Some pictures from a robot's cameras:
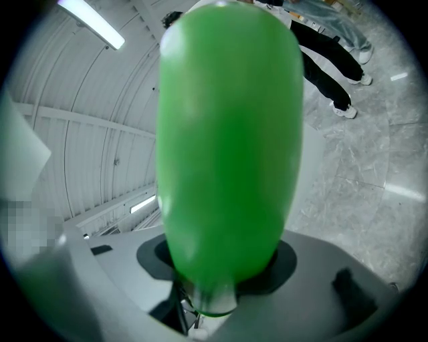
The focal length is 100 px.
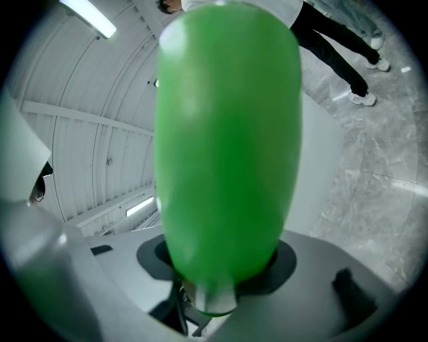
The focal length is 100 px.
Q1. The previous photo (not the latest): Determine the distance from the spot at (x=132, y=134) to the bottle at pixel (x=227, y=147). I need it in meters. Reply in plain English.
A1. The distance of the spot at (x=132, y=134) from the bottle at pixel (x=227, y=147) is about 2.79 m.

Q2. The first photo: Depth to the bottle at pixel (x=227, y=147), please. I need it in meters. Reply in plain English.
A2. The distance between the lens and the bottle at pixel (x=227, y=147) is 0.03 m.

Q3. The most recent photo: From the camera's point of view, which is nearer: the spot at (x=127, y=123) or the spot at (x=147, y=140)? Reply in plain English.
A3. Comparing the spot at (x=127, y=123) with the spot at (x=147, y=140), the nearer to the camera is the spot at (x=127, y=123).

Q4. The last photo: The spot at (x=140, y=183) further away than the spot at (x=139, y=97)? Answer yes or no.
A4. Yes.

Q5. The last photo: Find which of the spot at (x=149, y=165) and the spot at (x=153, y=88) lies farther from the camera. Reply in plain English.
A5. Of the two, the spot at (x=149, y=165) and the spot at (x=153, y=88), the farther is the spot at (x=149, y=165).

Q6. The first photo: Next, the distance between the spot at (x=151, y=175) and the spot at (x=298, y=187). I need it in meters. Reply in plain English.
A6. Between the spot at (x=151, y=175) and the spot at (x=298, y=187), the distance is 4.04 m.

